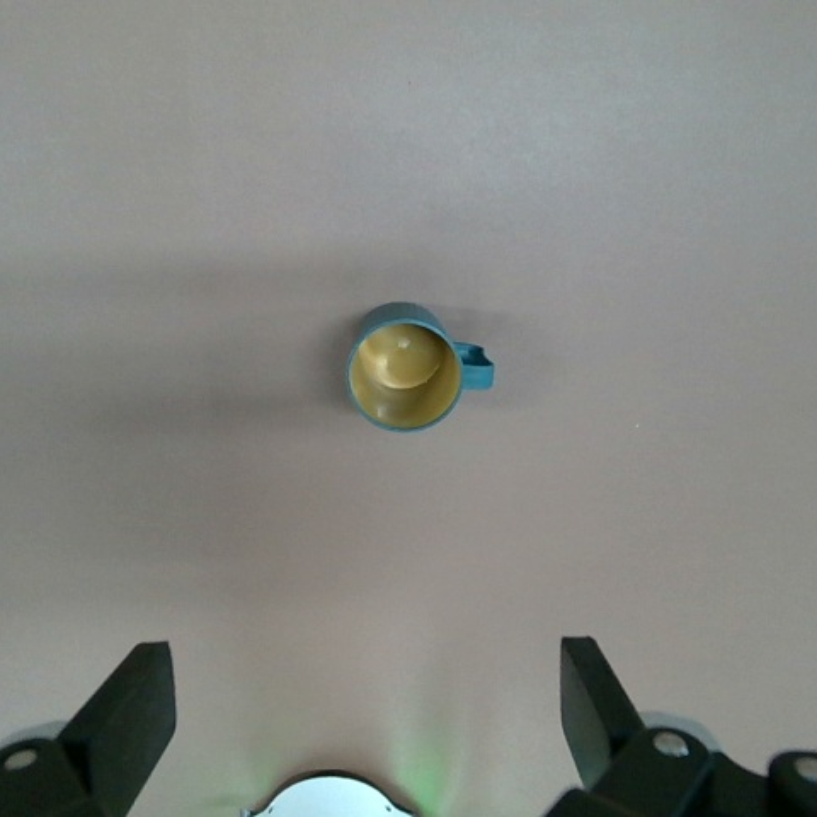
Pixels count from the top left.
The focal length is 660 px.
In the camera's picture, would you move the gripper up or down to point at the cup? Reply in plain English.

Up, as the camera sees it.

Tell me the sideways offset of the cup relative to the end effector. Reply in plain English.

Best guess: 1.3 cm right.

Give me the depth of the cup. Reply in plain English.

The camera is 54.7 cm from the cup.

